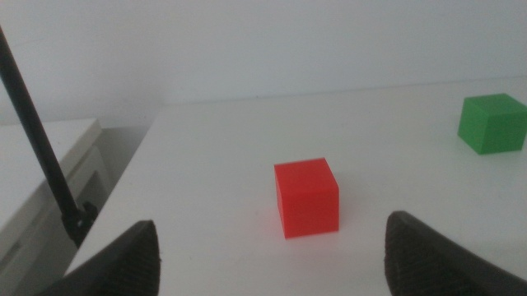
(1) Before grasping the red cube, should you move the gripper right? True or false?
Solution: True.
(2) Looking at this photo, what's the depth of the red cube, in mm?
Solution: 324
